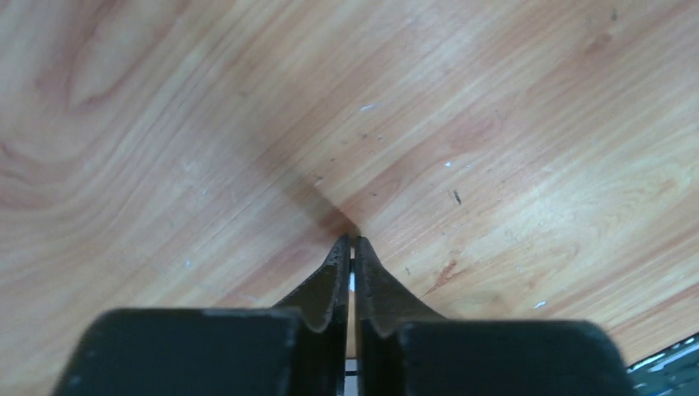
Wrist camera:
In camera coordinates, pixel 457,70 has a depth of 118 mm.
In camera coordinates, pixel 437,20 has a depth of 108 mm.
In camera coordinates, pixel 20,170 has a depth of 112 mm.
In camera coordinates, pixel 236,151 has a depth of 121 mm.
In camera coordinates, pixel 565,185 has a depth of 155 mm.
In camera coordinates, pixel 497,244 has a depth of 168 mm.
